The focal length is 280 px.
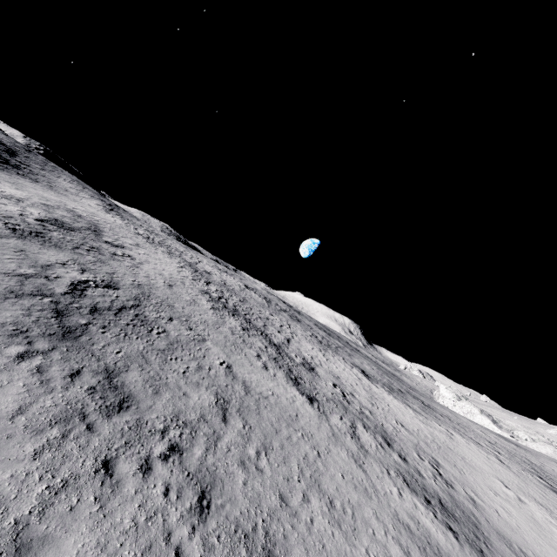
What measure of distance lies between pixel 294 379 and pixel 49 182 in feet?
187

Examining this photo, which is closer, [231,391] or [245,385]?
[231,391]

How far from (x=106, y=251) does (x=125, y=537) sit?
928 inches

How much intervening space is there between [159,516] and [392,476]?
12713 mm

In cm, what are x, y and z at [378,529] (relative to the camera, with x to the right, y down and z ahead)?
(379, 954, 1059)

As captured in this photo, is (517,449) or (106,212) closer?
(517,449)

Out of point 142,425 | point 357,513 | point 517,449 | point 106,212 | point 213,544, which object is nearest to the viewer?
point 213,544

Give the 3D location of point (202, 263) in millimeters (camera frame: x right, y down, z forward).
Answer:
(-15979, -3196, 58438)

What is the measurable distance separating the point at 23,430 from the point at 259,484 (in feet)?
23.5

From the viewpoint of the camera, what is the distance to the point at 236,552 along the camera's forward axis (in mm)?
7188

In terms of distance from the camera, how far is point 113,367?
11.0m

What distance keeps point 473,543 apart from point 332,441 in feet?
24.0

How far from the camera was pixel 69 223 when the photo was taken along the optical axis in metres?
27.8

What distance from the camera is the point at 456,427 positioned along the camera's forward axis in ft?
108

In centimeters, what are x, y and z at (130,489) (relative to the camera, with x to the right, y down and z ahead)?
(-382, 546, 720)

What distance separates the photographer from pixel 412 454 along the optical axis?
1856 centimetres

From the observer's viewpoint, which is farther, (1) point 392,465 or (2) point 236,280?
(2) point 236,280

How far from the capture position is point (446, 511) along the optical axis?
14.2m

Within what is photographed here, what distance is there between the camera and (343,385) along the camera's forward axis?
1011 inches

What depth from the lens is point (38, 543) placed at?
5.38 m

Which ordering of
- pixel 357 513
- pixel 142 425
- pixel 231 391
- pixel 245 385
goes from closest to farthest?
pixel 142 425 < pixel 357 513 < pixel 231 391 < pixel 245 385

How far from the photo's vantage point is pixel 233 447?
1058 cm

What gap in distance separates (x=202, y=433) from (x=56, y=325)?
7.48m
